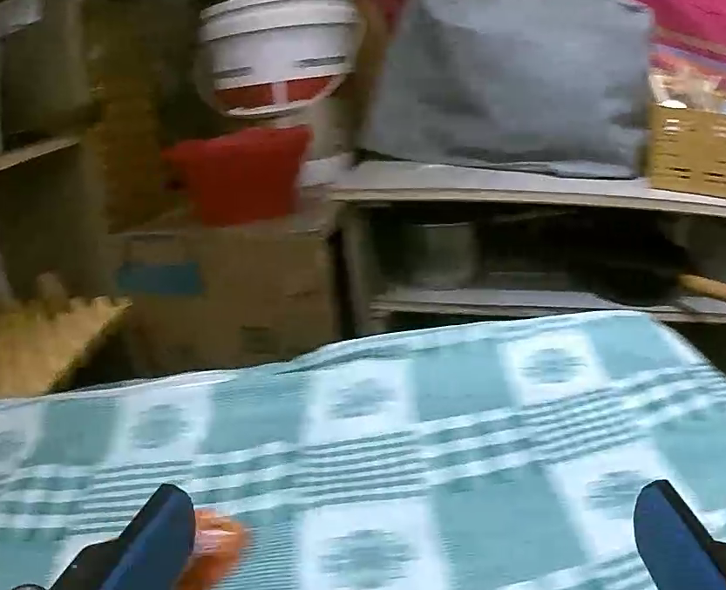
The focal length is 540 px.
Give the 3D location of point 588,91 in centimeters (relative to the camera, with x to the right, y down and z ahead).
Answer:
(33.4, -31.7, 72.7)

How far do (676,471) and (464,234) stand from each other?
0.64 metres

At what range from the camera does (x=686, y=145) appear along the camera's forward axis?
0.68m

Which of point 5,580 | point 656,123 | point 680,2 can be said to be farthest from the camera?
point 680,2

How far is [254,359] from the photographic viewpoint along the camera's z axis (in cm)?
78.4

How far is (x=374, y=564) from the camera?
0.871ft

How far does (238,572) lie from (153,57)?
94.1 centimetres

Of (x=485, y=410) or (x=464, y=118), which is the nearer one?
(x=485, y=410)

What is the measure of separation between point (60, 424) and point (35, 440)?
0.091ft

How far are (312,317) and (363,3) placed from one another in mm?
715

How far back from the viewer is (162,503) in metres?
0.10

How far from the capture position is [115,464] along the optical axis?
14.14 inches

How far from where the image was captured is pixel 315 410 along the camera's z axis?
402 millimetres

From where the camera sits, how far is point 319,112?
941 mm

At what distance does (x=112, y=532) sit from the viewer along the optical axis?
29.6 centimetres

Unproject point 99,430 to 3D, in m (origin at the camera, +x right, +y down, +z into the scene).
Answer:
(-0.218, 0.105, 0.394)

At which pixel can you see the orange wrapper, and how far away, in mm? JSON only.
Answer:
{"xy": [215, 550], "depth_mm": 277}

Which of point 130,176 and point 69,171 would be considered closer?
point 69,171
